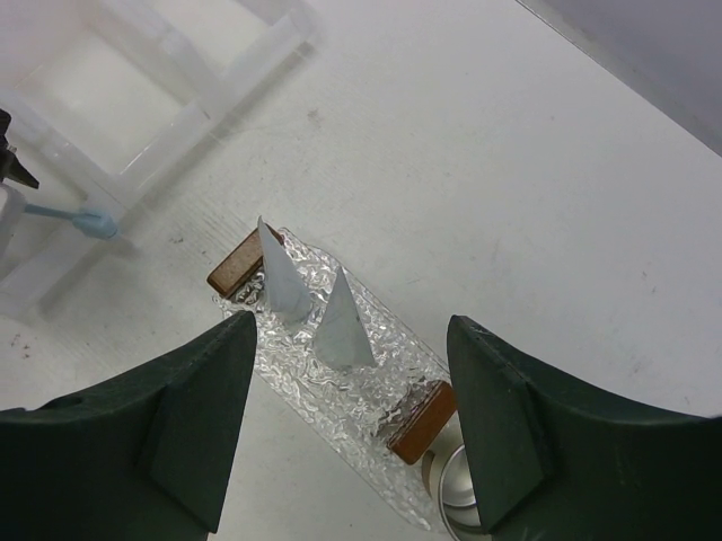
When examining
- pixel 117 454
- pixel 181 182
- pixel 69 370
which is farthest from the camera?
pixel 181 182

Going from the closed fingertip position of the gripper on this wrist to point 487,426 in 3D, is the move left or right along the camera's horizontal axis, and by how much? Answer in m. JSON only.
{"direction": "right", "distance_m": 0.034}

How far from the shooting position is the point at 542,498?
0.249ft

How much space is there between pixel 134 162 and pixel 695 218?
0.531 meters

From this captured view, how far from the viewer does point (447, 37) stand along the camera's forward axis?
1.524ft

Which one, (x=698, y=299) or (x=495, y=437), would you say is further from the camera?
(x=698, y=299)

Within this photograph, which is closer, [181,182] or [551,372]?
[551,372]

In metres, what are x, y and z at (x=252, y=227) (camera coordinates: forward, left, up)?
(0.402, 0.096, 0.038)

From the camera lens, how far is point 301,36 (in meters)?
0.420

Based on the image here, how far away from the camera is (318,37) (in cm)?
45.1

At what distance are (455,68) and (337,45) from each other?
123mm

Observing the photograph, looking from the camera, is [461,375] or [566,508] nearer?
[566,508]

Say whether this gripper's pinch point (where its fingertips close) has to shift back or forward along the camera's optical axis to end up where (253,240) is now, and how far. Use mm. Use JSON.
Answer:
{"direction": "forward", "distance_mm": 166}

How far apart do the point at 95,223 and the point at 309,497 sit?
272 mm

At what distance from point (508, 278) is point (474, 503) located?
0.199 m

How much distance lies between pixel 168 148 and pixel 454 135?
0.266 meters

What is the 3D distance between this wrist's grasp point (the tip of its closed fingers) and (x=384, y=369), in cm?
24.5

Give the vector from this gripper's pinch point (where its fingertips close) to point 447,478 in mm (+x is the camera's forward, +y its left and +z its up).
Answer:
(141, -61, -119)

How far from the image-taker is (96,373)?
0.364 metres

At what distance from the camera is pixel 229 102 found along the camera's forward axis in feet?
1.297

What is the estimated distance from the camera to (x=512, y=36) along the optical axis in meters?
0.472

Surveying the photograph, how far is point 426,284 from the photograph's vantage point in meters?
0.405

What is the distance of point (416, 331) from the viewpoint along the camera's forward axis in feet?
1.295

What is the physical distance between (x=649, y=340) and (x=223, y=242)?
1.321 ft

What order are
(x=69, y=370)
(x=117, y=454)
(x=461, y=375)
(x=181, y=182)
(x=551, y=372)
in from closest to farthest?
(x=117, y=454), (x=551, y=372), (x=461, y=375), (x=69, y=370), (x=181, y=182)

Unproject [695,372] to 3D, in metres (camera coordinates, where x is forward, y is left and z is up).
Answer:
(0.408, -0.313, -0.096)

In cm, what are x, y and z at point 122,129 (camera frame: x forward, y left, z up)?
(40.9, 21.9, 13.0)
